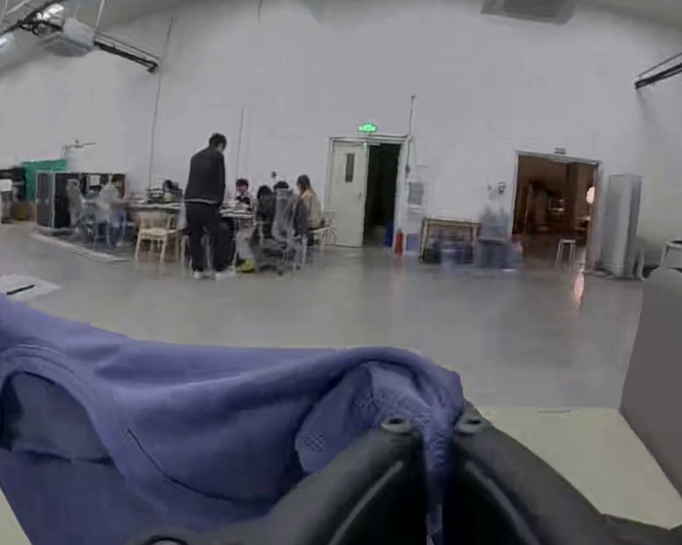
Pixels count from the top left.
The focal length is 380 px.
Prompt: How much is the distance from point (554, 41) to point (541, 321)? (in metres) Tell me briefly.
Response: I'd say 5.33 meters.

Prompt: Distance from camera to point (321, 89) minus distance to point (541, 321): what is it? (in metres) Tell me briefly.
Response: Approximately 3.15 meters.

Prompt: What's the 3D distance point (591, 461) to point (375, 121)? (in metres) Tell me briefly.
Response: Just about 6.52 meters.

Prompt: How far is point (554, 41) from where the picture was taken? (in metres) Tell me briefly.
Response: Roughly 5.16 meters.

Prompt: So how far away from us is point (375, 121) in this picture? (in metres) Tell me briefly.
Response: 6.43 meters.

Prompt: If you stretched a string from point (407, 42) straight to point (321, 89), how long would it be? (in metres) Tell me briefly.
Response: Approximately 1.83 meters.

Prompt: Of the two, point (591, 461) and point (407, 42), which one is farther back? Tell me briefly.
Response: My answer is point (407, 42).

Prompt: How far back from the lens is point (659, 502)? (in metres) Tell me briefly.
Response: Approximately 0.56 meters.

